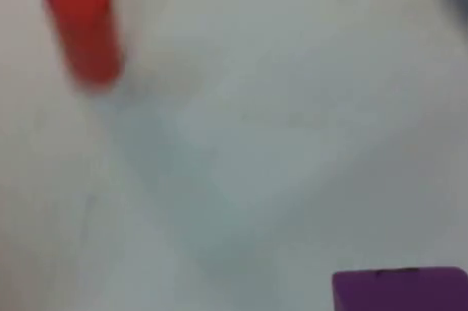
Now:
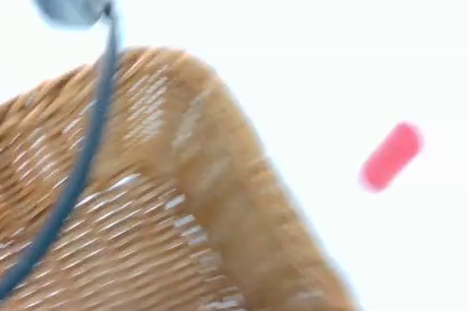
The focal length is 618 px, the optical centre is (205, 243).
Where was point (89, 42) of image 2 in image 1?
out of view
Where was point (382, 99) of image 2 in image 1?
out of view
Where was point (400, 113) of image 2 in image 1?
out of view
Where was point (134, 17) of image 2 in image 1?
out of view
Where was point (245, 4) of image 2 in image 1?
out of view
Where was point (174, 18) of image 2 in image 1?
out of view
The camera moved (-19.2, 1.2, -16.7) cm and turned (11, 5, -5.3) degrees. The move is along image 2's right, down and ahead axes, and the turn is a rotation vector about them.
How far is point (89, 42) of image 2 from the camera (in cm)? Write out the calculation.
Same point in image 1: out of view, so can't triangulate
Depth ≈ 49.7 cm
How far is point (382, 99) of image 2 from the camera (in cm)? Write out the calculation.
Same point in image 1: out of view, so can't triangulate
Depth ≈ 52.6 cm
